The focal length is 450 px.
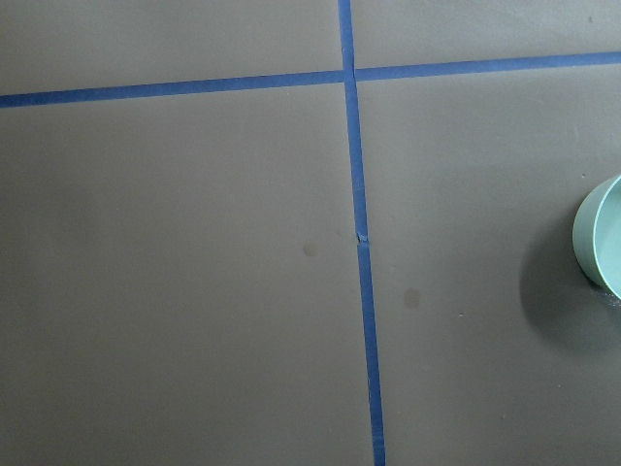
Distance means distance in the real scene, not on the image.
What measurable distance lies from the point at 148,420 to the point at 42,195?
19.8 centimetres

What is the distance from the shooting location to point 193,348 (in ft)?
1.191

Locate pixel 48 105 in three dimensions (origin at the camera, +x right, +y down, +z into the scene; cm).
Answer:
(-20.7, -10.2, 35.4)

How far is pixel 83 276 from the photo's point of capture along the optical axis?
0.358 metres

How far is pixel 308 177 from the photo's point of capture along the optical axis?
36.4 centimetres

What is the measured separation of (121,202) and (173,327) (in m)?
0.108

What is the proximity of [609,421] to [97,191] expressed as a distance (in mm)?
463

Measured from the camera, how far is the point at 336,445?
0.369 meters

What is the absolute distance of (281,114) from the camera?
362mm

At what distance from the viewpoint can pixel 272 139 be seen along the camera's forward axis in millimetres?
362

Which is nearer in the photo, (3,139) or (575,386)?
(3,139)

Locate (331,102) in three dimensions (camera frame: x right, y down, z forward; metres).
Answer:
(0.016, -0.107, 0.363)

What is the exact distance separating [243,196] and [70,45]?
7.08 inches

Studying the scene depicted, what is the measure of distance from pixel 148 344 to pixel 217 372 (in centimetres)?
5.9

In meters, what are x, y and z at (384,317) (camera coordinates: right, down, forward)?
(0.060, 0.067, 0.369)

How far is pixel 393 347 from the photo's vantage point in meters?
0.370

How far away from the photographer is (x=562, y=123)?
370mm

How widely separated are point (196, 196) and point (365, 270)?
148 millimetres

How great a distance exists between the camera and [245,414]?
366 mm
